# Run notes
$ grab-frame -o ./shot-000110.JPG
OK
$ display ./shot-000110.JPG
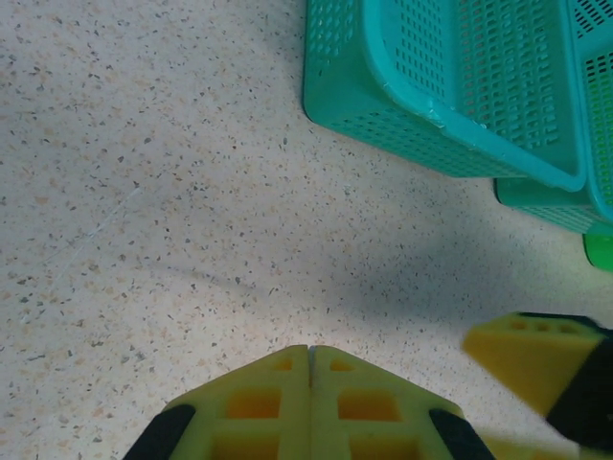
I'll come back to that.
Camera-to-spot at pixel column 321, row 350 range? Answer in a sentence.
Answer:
In this image, the depth of the spot at pixel column 321, row 350 is roughly 86 mm.
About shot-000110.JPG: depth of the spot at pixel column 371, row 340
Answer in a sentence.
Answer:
In camera coordinates, the spot at pixel column 371, row 340 has a depth of 285 mm.
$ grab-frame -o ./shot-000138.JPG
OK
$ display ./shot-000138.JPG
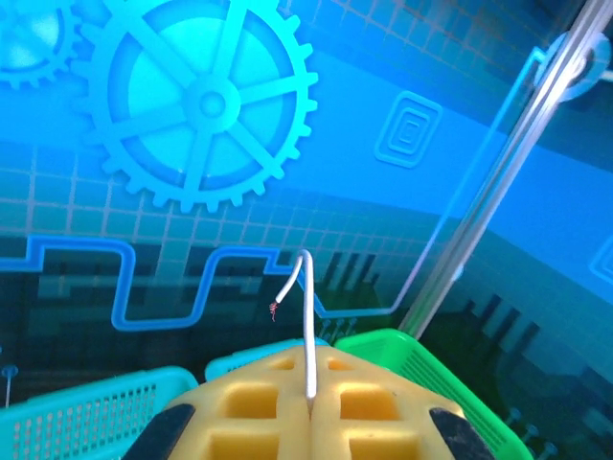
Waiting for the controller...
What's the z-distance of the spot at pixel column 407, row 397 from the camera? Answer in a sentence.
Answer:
From the viewpoint of this photo, the spot at pixel column 407, row 397 is 66 mm away.
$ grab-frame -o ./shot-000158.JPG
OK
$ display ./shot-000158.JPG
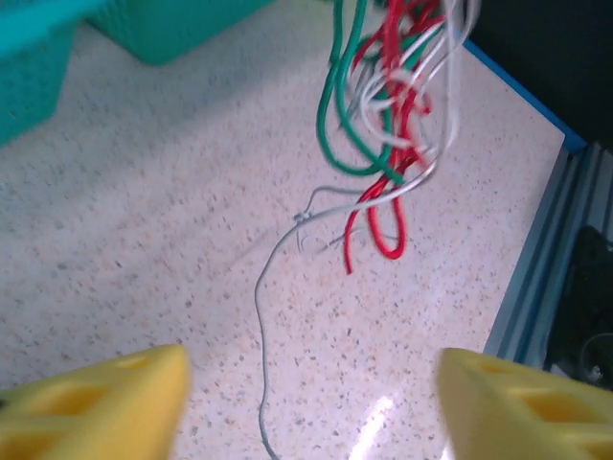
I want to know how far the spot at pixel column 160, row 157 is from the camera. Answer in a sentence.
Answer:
In camera coordinates, the spot at pixel column 160, row 157 has a depth of 271 mm.
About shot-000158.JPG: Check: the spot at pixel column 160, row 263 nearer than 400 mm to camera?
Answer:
yes
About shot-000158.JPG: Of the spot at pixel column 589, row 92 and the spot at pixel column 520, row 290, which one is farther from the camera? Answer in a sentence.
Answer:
Looking at the spot at pixel column 520, row 290 and the spot at pixel column 589, row 92, the one further back is the spot at pixel column 589, row 92.
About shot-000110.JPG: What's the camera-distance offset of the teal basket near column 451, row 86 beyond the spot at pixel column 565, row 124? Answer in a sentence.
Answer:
Taking the spot at pixel column 565, row 124 as the reference, the teal basket near column 451, row 86 is farther away by 77 mm.
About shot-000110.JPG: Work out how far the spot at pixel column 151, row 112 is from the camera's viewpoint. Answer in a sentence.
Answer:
The estimated depth of the spot at pixel column 151, row 112 from the camera is 215 mm.
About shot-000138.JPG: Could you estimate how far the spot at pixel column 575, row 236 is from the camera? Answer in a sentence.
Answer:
The estimated depth of the spot at pixel column 575, row 236 from the camera is 662 mm.
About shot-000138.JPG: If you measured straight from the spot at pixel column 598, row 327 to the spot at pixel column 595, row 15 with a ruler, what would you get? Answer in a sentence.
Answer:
The Euclidean distance from the spot at pixel column 598, row 327 to the spot at pixel column 595, row 15 measures 537 mm.
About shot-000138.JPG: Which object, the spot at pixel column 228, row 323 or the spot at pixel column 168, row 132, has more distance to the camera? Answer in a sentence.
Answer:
Comparing how far the spot at pixel column 228, row 323 and the spot at pixel column 168, row 132 are from the camera, the farther is the spot at pixel column 228, row 323.
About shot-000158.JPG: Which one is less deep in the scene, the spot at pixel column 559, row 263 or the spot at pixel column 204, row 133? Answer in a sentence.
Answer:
Of the spot at pixel column 559, row 263 and the spot at pixel column 204, row 133, the lower depth value goes to the spot at pixel column 204, row 133.
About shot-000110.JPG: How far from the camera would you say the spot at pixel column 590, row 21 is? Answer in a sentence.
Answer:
The estimated depth of the spot at pixel column 590, row 21 from the camera is 529 mm.
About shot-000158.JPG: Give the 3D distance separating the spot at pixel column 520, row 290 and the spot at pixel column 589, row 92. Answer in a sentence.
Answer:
The distance from the spot at pixel column 520, row 290 to the spot at pixel column 589, row 92 is 378 mm.
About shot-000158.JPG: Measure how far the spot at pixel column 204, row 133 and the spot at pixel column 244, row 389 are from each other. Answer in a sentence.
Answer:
Going straight from the spot at pixel column 204, row 133 to the spot at pixel column 244, row 389 covers 192 mm.
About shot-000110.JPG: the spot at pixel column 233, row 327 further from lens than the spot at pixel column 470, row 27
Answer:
no
